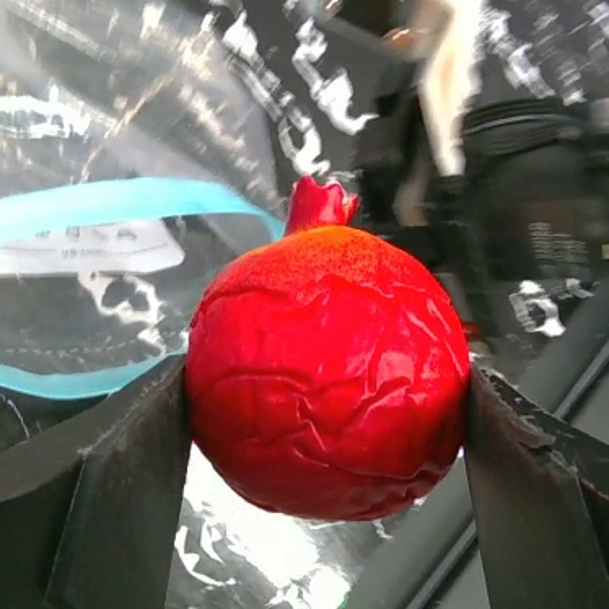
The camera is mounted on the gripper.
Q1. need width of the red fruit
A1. 0.062 meters wide.

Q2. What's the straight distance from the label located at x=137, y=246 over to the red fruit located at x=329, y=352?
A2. The distance is about 0.212 meters.

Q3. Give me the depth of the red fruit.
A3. It's about 0.117 meters away.

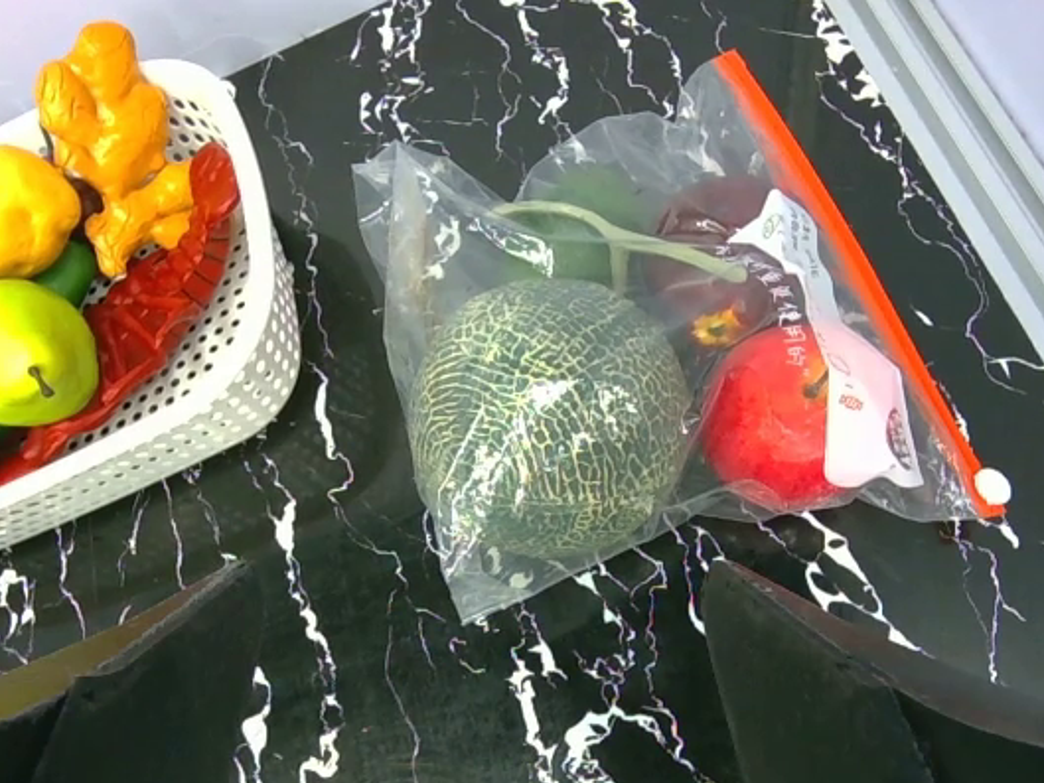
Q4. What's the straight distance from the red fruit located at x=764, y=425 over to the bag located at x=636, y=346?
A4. The distance is about 0.062 meters.

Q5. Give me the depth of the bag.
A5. It's about 0.297 meters away.

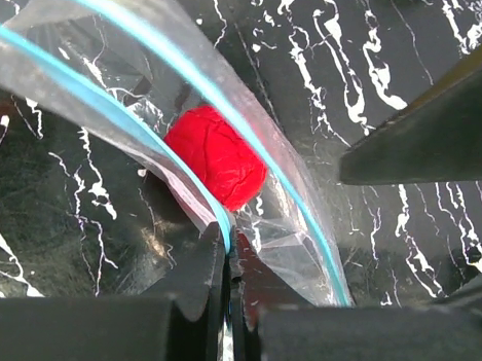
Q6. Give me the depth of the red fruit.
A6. It's about 0.227 meters away.

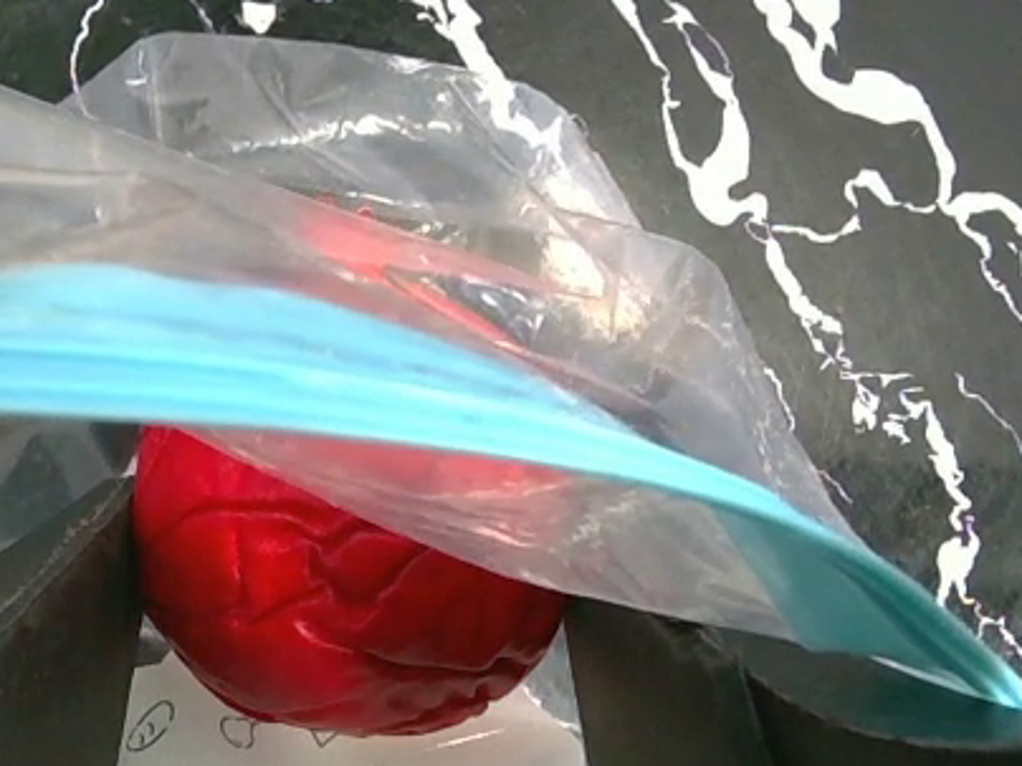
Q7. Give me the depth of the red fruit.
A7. It's about 0.117 meters away.

